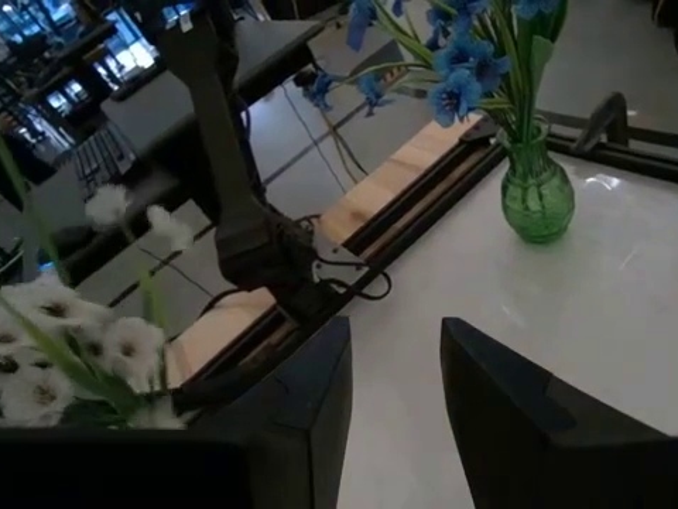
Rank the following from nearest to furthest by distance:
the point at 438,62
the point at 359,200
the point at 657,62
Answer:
the point at 438,62 < the point at 359,200 < the point at 657,62

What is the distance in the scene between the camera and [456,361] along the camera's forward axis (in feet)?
0.299

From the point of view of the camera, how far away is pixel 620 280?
0.429 meters

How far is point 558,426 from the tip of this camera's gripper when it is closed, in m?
0.052

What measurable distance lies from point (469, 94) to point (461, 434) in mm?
243

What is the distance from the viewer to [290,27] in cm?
100.6

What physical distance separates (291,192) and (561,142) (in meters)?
1.981

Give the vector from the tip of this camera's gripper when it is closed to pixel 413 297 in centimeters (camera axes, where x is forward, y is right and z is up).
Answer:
(42.2, 7.2, -3.1)

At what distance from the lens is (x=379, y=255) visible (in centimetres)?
58.7

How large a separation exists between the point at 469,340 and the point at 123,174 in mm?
1015

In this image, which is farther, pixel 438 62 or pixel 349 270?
pixel 349 270

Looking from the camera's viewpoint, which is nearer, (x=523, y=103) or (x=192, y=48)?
(x=523, y=103)

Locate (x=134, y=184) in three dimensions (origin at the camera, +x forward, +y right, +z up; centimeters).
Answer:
(97.2, -42.4, 14.6)

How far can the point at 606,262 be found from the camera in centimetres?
44.9

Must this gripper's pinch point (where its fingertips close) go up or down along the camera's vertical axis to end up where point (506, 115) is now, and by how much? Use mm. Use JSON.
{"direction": "up", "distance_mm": 143}

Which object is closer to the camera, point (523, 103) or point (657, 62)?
point (523, 103)

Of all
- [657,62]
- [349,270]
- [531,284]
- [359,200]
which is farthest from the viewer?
[657,62]

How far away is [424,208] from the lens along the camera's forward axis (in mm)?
608

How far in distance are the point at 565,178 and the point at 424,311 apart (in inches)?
7.95

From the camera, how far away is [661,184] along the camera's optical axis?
1.581 feet

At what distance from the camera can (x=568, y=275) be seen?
18.09 inches

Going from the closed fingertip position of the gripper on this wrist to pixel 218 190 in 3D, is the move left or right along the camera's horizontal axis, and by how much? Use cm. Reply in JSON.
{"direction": "left", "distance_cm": 14.1}

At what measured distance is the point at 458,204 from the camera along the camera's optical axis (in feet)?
1.985

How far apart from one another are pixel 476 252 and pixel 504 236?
3.8cm

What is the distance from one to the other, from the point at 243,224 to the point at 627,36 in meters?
2.448

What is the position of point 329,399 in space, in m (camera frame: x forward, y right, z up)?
(0.071, -0.001, -0.022)

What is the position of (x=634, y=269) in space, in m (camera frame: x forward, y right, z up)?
(0.430, 0.285, -0.014)
